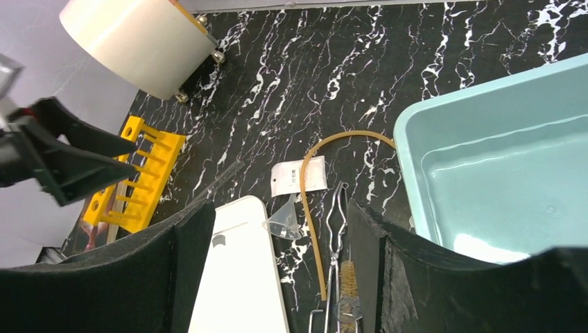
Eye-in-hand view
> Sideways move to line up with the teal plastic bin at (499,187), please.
0.268 metres to the right
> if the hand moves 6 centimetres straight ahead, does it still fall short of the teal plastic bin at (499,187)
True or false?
True
